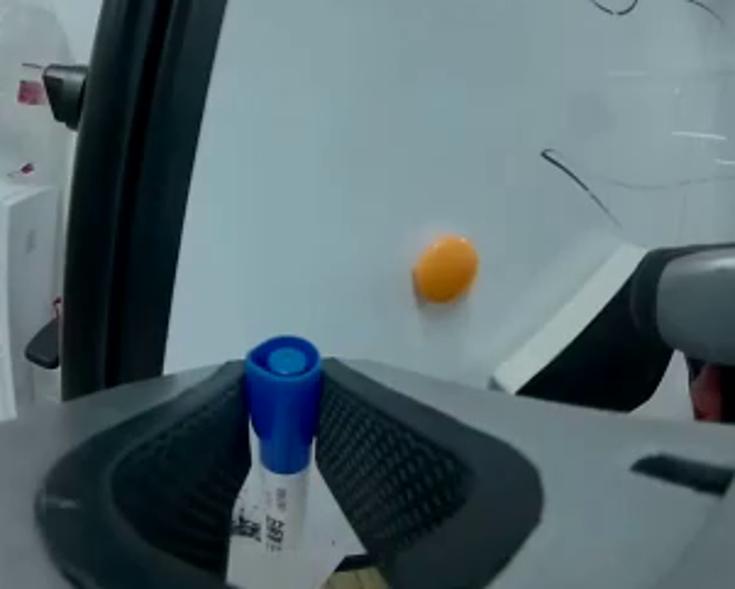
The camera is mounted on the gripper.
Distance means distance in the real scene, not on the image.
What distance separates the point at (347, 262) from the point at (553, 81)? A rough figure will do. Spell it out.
five inches
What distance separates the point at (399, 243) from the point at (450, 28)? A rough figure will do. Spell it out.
four inches
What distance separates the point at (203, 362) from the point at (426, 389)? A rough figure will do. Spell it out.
four inches
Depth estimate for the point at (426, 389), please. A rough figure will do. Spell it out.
four inches
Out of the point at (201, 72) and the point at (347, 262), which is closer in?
the point at (201, 72)
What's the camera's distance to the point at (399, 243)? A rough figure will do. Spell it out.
six inches
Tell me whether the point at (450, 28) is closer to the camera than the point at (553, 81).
yes
